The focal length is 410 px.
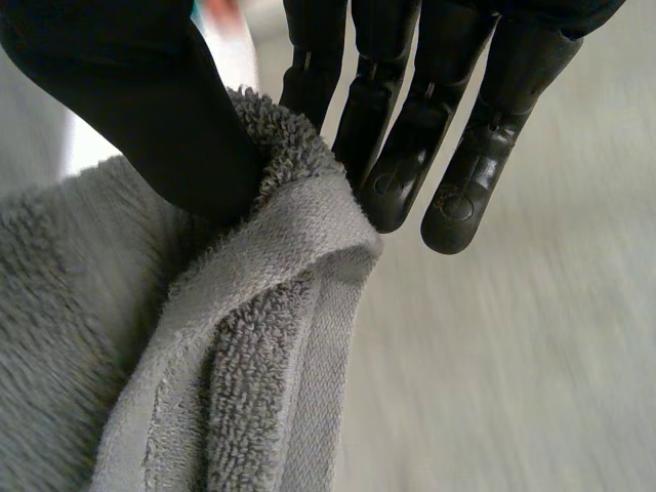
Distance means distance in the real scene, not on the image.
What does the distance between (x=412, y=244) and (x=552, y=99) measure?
335mm

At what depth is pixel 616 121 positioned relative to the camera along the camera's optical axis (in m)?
0.61

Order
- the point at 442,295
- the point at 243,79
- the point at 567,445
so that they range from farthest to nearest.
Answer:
the point at 243,79, the point at 442,295, the point at 567,445

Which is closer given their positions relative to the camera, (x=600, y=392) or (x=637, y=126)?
(x=600, y=392)

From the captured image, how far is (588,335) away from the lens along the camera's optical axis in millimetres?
519

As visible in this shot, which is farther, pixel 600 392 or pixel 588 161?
pixel 588 161

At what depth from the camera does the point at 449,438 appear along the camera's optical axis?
1.709 feet

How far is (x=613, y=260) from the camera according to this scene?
1.781 ft

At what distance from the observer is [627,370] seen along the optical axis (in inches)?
19.42

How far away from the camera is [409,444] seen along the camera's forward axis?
53.2 centimetres

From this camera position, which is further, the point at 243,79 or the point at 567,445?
the point at 243,79

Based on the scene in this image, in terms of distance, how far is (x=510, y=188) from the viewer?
621mm

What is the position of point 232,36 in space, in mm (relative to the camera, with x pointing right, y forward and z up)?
(-166, 719, 370)

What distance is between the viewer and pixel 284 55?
0.88 meters

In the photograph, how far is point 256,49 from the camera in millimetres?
893

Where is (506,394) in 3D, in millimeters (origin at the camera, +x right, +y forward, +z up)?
(237, 521, -197)

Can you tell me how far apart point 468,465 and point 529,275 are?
26.6 centimetres

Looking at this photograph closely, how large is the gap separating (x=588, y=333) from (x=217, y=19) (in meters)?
0.69

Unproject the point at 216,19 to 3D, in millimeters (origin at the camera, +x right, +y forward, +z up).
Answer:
(-167, 621, 345)

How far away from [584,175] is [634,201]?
73mm

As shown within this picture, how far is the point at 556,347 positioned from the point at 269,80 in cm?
72.3

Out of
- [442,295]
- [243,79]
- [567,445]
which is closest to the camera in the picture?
[567,445]

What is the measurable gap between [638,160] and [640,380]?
12.28 inches
